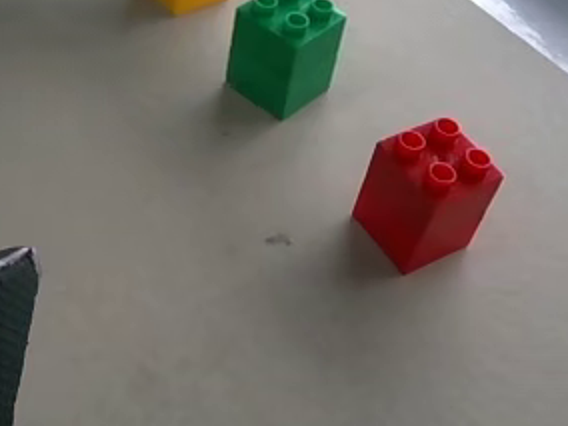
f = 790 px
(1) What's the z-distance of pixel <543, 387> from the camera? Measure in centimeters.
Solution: About 24.2 centimeters.
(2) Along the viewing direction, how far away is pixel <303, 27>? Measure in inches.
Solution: About 10.9 inches.
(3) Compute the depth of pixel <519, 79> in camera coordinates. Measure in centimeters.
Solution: About 34.1 centimeters.
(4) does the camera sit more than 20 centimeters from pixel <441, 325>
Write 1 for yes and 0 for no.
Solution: 1
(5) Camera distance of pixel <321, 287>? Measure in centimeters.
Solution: About 25.4 centimeters.
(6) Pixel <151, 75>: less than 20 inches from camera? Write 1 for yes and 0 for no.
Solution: 1
